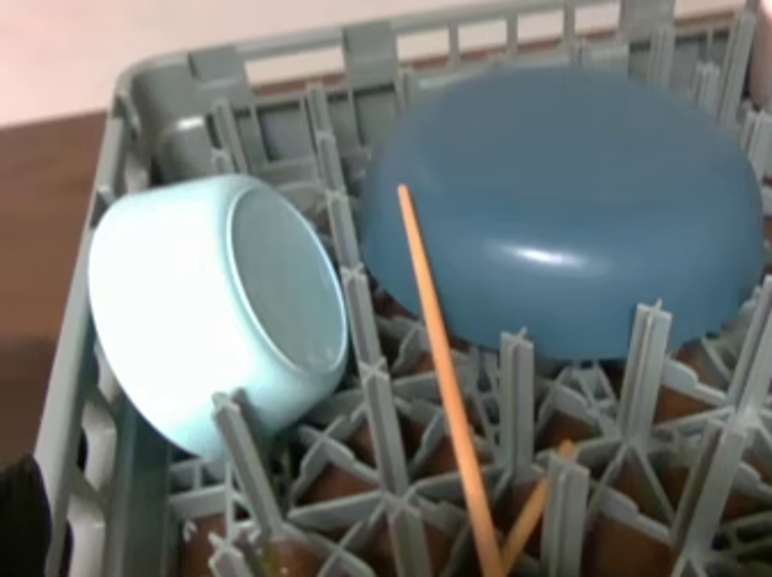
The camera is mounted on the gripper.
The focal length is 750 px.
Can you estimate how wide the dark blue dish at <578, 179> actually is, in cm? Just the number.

17.4

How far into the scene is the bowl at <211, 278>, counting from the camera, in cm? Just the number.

26.2

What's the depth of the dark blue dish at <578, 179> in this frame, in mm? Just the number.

317

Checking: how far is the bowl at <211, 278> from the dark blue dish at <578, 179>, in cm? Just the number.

15.5

